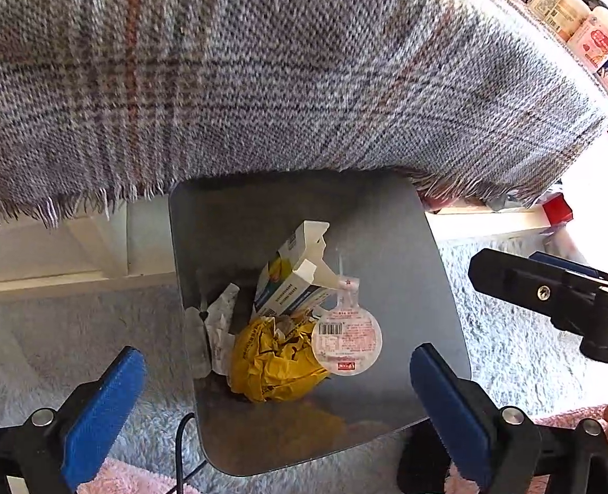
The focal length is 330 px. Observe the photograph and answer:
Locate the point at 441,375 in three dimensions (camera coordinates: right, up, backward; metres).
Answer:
(0.041, -0.037, -0.085)

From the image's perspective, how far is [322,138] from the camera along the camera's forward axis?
0.18 metres

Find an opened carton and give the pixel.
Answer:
[298, 270]

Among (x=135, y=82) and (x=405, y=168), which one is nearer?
(x=135, y=82)

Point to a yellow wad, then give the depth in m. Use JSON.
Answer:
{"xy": [274, 366], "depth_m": 0.146}

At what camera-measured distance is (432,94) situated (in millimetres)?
155

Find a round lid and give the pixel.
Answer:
[346,342]

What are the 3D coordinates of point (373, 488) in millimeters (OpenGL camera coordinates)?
(105, -334, -356)

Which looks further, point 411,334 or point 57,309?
point 57,309

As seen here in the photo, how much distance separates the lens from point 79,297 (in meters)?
0.34

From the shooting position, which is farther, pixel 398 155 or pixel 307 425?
pixel 398 155

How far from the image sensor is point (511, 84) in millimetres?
150

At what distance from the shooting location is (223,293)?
182 mm

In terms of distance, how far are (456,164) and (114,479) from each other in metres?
0.42

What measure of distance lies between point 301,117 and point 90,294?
34.7 cm

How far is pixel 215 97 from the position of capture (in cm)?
12.7

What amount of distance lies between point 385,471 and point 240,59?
0.49 meters

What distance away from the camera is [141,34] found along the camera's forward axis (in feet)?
0.28

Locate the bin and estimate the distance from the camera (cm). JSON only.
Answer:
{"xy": [385, 254], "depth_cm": 22.6}

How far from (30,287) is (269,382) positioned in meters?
0.35

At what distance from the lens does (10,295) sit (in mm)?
291

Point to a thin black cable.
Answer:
(179, 472)
